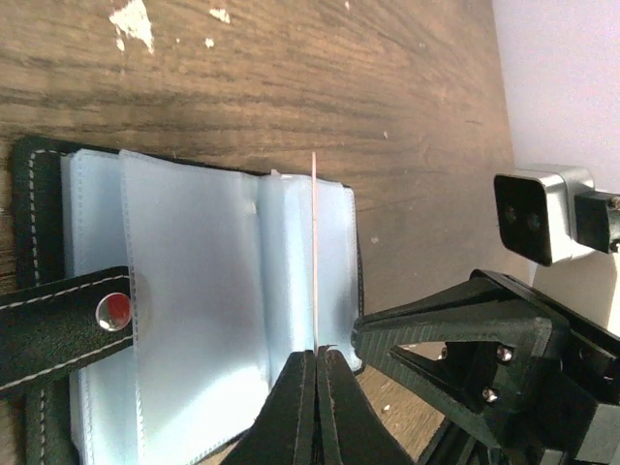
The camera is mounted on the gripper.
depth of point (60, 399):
0.097 metres.
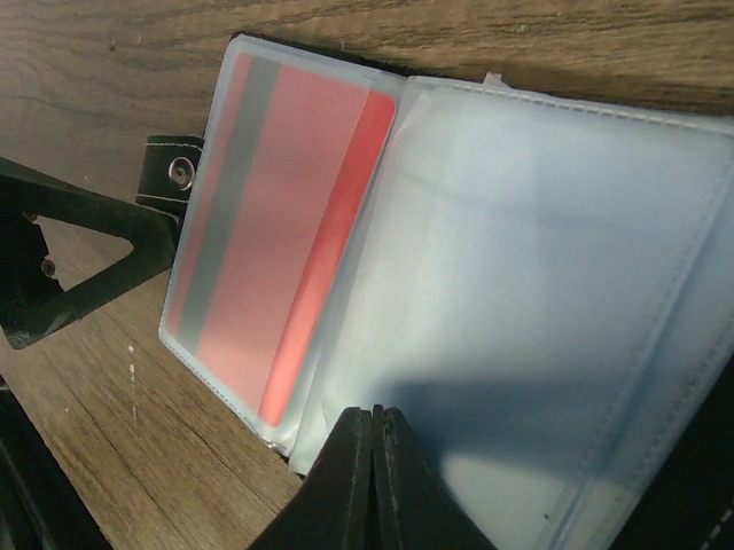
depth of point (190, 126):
0.159 metres.
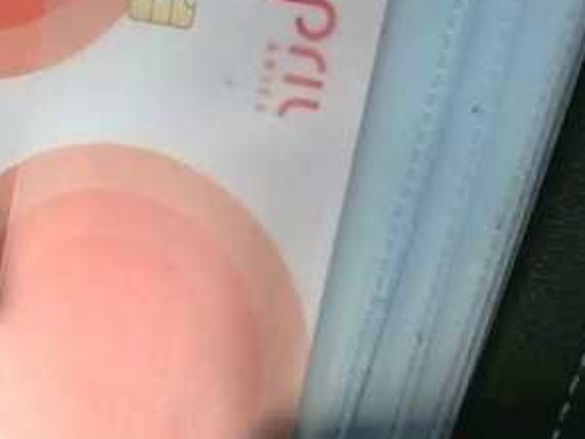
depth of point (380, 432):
0.086 metres.
